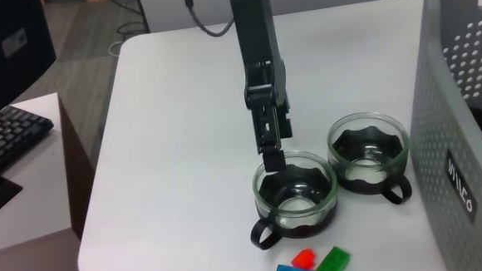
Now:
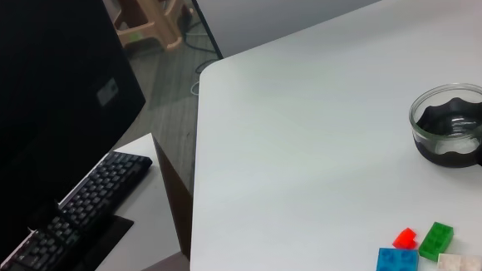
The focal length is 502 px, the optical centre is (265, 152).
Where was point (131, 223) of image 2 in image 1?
[20, 188]
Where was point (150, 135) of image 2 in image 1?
[55, 94]
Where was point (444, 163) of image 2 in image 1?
[351, 188]
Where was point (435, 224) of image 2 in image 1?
[335, 248]
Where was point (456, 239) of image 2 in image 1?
[351, 266]
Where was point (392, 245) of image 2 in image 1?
[291, 264]
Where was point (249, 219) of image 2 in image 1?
[151, 213]
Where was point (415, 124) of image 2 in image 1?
[331, 145]
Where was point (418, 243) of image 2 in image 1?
[315, 265]
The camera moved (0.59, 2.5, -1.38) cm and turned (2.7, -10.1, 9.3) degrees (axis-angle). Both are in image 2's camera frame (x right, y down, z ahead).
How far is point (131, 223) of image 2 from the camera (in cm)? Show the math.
In image 1: (20, 188)
Lens distortion: small
Corrected for the turn = (20, 188) rotated by (-2.7, 10.1, -9.3) degrees = (131, 239)
Parallax in y = 239 - 223 = 16 px
Pixels from centre = 239 - 152 = 87 px
Depth = (focal length * move down - pixels from centre * move ahead) / parallax = (502 * 2.5 - 87 * (-1.38)) / 16 = (1255 - (-120.06)) / 16 = 1375.06 / 16 = 85.9 cm
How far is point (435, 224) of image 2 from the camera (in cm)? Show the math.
In image 1: (335, 248)
Lens distortion: small
Corrected for the turn = (335, 248) rotated by (-2.7, 10.1, -9.3) degrees = (447, 257)
Parallax in y = 257 - 224 = 33 px
Pixels from centre = 257 - 152 = 105 px
Depth = (focal length * move down - pixels from centre * move ahead) / parallax = (502 * 2.5 - 105 * (-1.38)) / 33 = (1255 - (-144.9)) / 33 = 1399.9 / 33 = 42.4 cm
